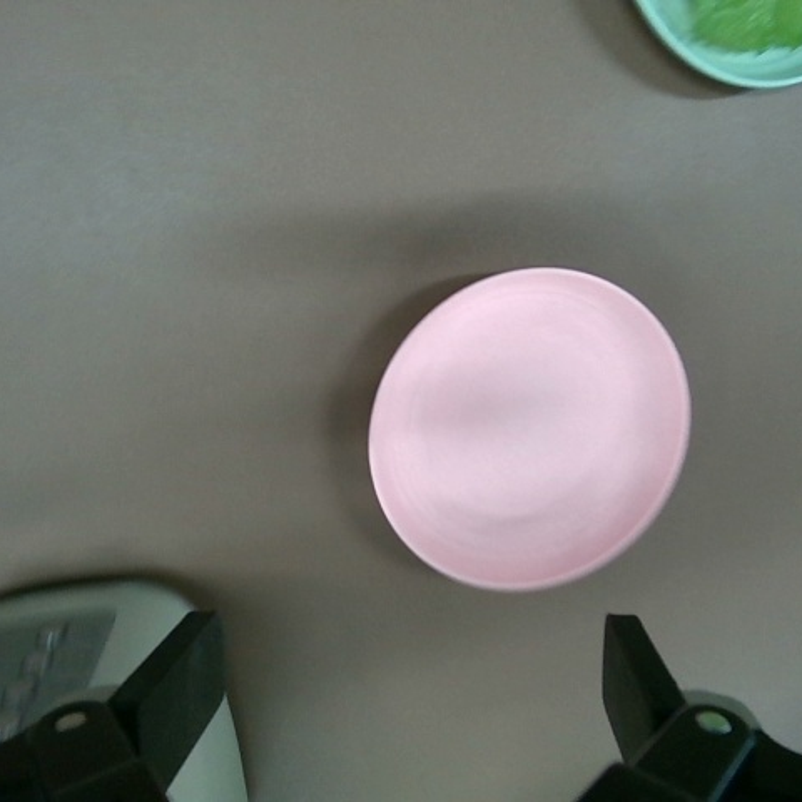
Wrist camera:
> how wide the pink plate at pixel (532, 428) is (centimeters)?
20.0
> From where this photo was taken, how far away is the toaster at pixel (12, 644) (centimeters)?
31.8
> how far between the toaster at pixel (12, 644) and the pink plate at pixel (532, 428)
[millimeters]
303
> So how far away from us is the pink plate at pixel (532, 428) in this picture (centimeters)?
41.1
